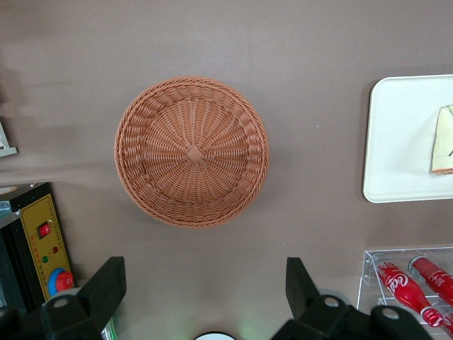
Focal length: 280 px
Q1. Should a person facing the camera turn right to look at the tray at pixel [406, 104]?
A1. no

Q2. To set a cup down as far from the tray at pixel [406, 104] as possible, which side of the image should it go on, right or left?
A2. left

